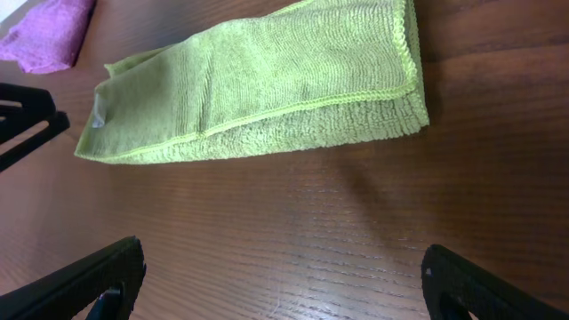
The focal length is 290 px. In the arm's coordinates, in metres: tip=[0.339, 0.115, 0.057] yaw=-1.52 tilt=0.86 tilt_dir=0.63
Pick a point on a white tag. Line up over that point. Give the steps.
White tag: at (100, 108)
Where the gripper would land: (351, 253)
Gap right in the picture ~ -0.230 m
Gap up in the picture ~ 0.125 m
Picture right, in the arm's axes = (cos(yaw), sin(yaw)) = (cos(-1.52), sin(-1.52)) = (0.051, -0.999)
Picture up, in the arm's axes = (-sin(yaw), cos(yaw)) = (0.999, 0.051)
Move = gap right * picture right + gap up * picture up = -0.230 * (0.051, -0.999) + 0.125 * (0.999, 0.051) = (0.113, 0.236) m
New position = tip + move = (0.339, 0.115) + (0.113, 0.236) = (0.452, 0.351) m
Distance to move = sqrt(0.113**2 + 0.236**2) = 0.262 m
Lined up already (within 0.02 m)? 0.262 >= 0.02, so no
